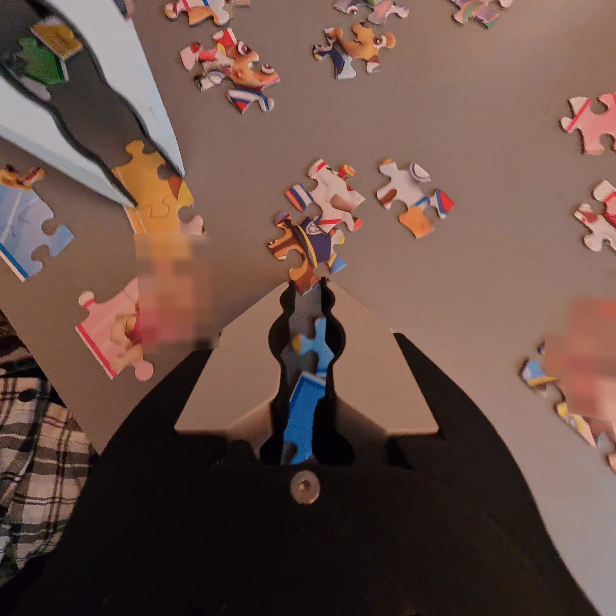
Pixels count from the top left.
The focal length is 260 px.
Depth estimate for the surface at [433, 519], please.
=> 4.5 cm
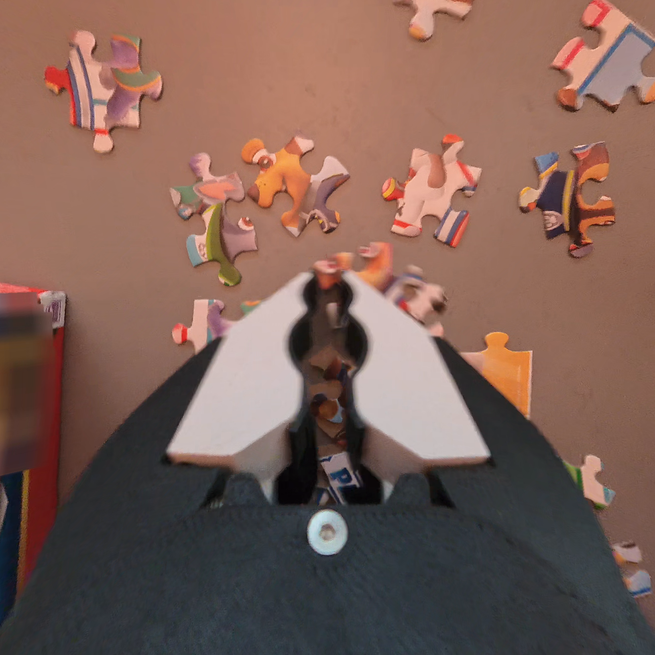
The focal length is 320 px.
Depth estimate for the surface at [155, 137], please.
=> 14.8 cm
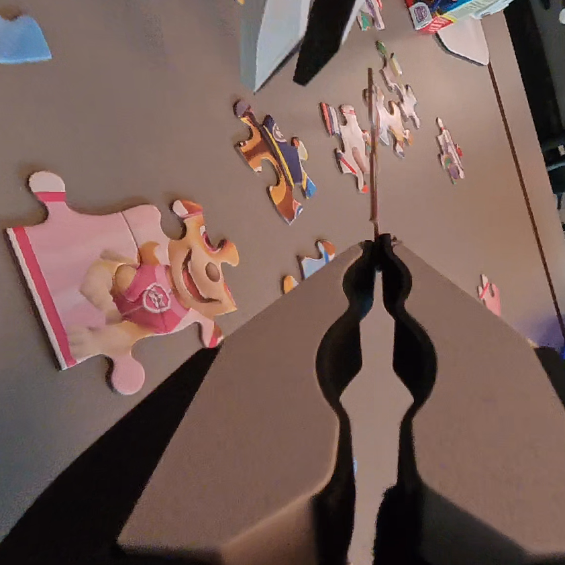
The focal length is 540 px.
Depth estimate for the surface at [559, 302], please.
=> 59.2 cm
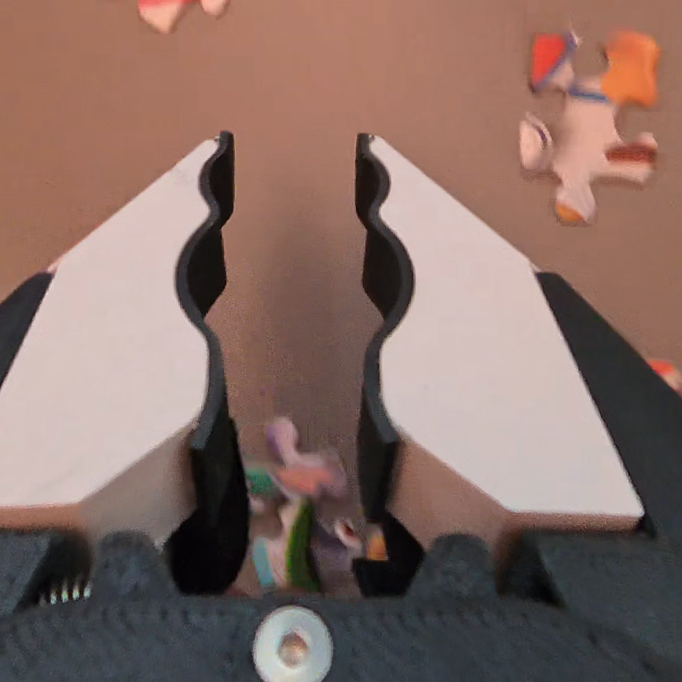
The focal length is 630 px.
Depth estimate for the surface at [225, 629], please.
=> 5.6 cm
